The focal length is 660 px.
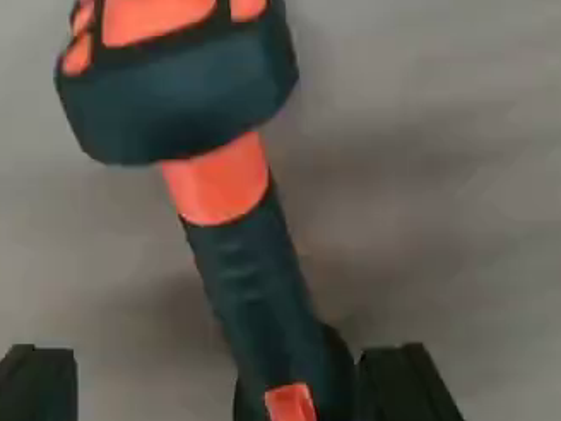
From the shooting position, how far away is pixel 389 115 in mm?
264

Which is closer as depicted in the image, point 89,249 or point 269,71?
point 269,71

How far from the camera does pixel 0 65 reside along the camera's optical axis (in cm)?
25.3

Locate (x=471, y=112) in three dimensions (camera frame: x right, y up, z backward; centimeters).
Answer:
(7.6, 4.0, -26.5)

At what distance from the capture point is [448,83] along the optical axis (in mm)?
261

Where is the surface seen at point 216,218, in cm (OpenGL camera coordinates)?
(-1.9, -0.2, -19.9)

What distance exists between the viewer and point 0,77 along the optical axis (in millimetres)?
255

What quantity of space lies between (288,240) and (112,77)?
0.264 ft

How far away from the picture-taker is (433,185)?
0.896ft

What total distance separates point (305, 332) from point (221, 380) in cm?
8.5

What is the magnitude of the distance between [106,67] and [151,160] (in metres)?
0.028

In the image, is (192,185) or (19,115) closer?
(192,185)

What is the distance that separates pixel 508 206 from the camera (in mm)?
277

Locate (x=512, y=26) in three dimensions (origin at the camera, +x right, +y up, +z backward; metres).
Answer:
(0.091, 0.072, -0.255)

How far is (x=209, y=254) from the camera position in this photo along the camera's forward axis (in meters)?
0.208

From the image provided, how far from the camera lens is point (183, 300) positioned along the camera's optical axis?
0.933 ft

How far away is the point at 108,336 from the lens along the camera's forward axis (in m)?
0.288

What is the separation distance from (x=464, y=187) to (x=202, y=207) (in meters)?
0.125

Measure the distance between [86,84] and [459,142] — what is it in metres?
0.155

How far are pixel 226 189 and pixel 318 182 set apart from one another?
3.23 inches

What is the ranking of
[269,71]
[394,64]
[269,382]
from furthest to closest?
1. [394,64]
2. [269,382]
3. [269,71]

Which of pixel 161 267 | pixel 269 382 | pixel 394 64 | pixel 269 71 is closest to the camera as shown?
pixel 269 71
